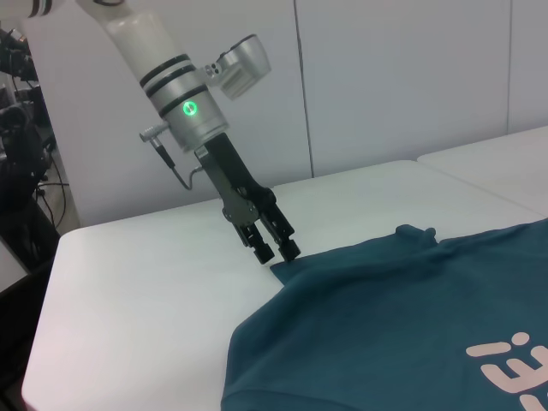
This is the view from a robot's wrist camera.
- Which sits further from the lens, point 312,382 or point 292,88?
- Point 292,88 is further.
- Which sits further from the lens, point 95,223 or point 441,360?
- Point 95,223 is further.
- Which sits further from the lens, point 312,388 or point 304,271?
- Point 304,271 is further.
- How far off is point 398,382 from whoever took this picture in centimetres?
- I'd estimate 39.9 cm.
